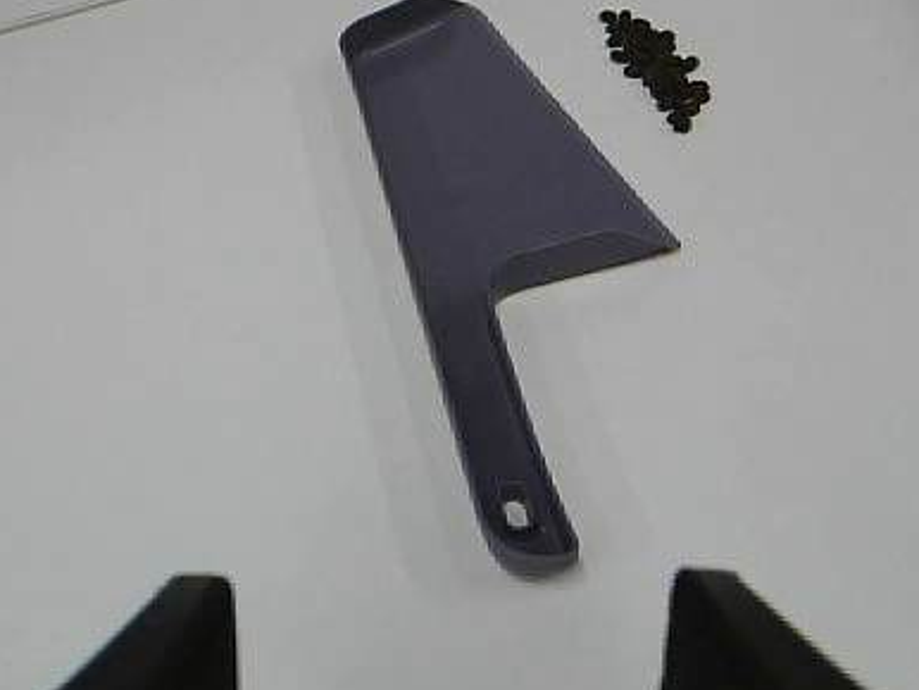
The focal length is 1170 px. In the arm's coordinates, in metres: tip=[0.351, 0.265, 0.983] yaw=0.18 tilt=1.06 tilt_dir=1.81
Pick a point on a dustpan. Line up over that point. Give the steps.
Dustpan: pixel (489, 222)
Spot straight below the gripper: below the picture
Gap right in the picture ≈ -0.001 m
Gap up in the picture ≈ 0.326 m
Picture right, in the arm's axes = (cos(yaw), sin(yaw)) = (cos(0.18), sin(0.18)) = (0.984, 0.179)
Picture up, in the arm's axes = (-sin(yaw), cos(yaw)) = (-0.179, 0.984)
Move = gap right × picture right + gap up × picture up = -0.001 × (0.984, 0.179) + 0.326 × (-0.179, 0.984) = (-0.059, 0.321) m
New position = tip + move = (0.351, 0.265) + (-0.059, 0.321) = (0.292, 0.586) m
Distance to move = √((-0.059)² + 0.321²) = 0.326 m
Lined up to begin with (within 0.02 m)? 0.326 ≥ 0.02, so no
